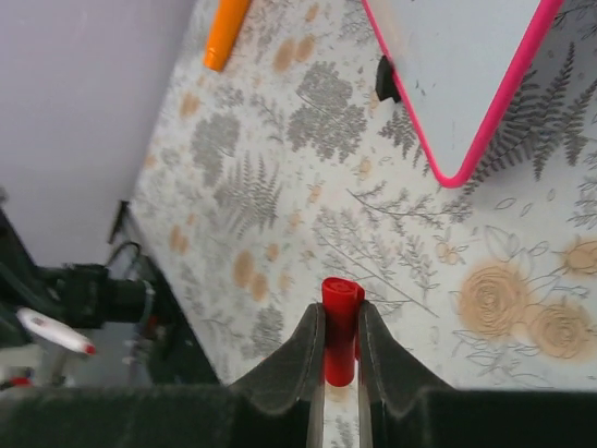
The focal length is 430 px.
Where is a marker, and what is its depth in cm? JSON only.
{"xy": [233, 7], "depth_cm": 54.5}
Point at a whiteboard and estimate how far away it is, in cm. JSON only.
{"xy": [461, 48], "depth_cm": 20.5}
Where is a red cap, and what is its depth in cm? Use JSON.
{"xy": [342, 295], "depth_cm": 13.5}
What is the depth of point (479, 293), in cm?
25.3
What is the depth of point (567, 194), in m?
0.22
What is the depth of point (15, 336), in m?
0.23
